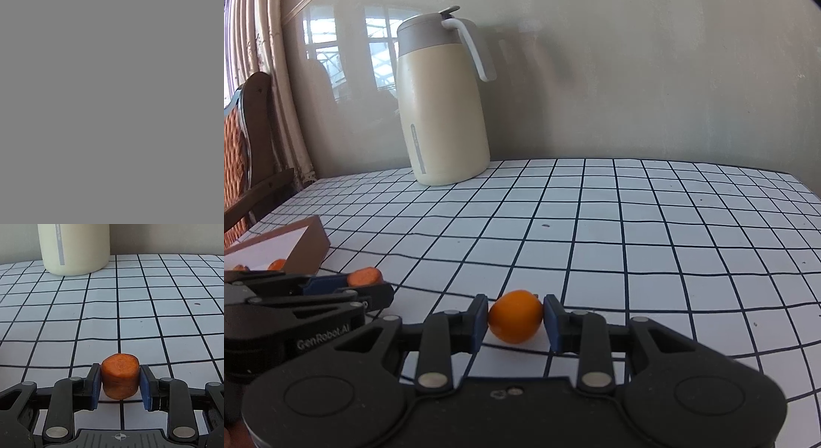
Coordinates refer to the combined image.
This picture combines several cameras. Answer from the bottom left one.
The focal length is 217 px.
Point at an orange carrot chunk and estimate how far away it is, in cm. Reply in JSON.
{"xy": [120, 379], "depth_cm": 13.6}
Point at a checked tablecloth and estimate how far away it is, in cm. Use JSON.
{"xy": [179, 306], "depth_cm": 29.3}
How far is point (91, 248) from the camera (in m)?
0.36
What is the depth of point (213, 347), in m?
0.22
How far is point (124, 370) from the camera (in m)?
0.14
